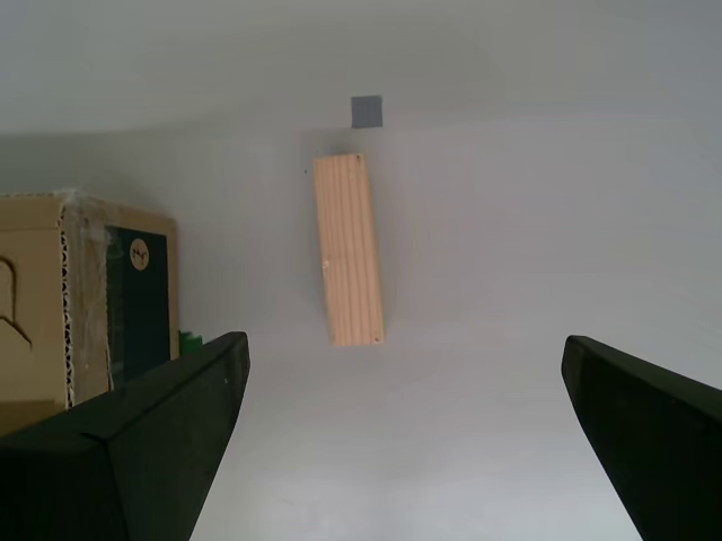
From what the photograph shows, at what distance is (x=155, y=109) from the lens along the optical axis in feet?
1.156

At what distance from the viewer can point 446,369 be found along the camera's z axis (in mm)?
341

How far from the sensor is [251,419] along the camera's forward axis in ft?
1.143

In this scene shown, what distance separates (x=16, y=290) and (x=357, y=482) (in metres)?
0.310

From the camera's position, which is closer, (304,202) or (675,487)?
(675,487)

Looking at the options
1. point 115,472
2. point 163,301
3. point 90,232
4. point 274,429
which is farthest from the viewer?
point 274,429

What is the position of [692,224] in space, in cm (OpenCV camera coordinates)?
(24.3, -3.7, 32.8)

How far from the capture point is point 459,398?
0.340m

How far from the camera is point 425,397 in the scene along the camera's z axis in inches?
13.45

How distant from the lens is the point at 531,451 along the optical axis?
0.337 meters

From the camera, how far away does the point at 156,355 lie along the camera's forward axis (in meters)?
0.307

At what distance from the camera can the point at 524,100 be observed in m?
0.337

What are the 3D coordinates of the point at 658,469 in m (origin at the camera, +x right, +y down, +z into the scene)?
(0.051, 0.034, 0.076)

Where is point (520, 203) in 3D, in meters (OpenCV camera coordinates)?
(0.116, -0.054, 0.336)

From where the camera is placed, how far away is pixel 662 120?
33.1cm

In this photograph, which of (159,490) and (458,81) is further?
(458,81)

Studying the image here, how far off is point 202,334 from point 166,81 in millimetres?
207

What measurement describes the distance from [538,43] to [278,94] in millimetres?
207

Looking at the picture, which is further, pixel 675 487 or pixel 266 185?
pixel 266 185

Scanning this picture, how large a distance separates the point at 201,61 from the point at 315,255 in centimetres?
18.3

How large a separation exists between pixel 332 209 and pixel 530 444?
23.5 centimetres

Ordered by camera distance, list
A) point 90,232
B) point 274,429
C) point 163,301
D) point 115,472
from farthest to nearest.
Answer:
point 274,429 → point 163,301 → point 90,232 → point 115,472
